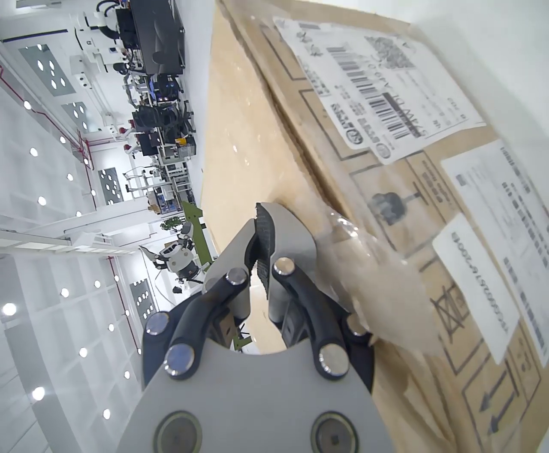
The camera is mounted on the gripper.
(1) Camera-to-spot at (x=173, y=35) range? Spell it out.
Solution: Eight feet.
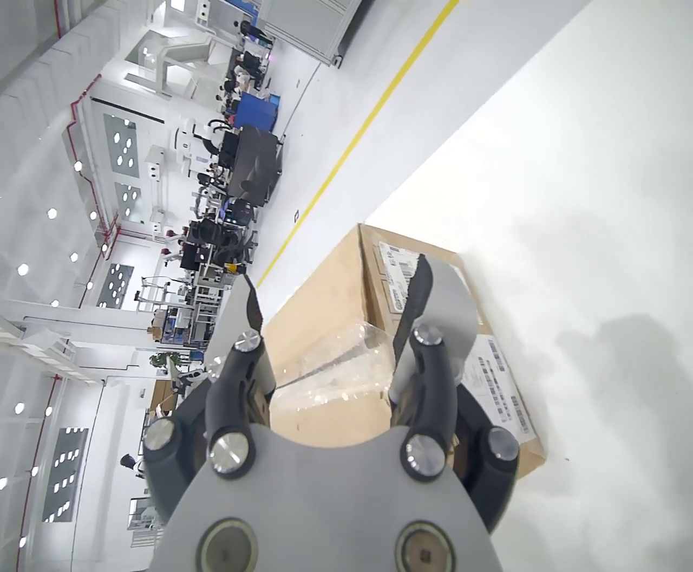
(2) Camera-to-spot at (x=262, y=139) range? Spell it out.
Solution: Ten feet.
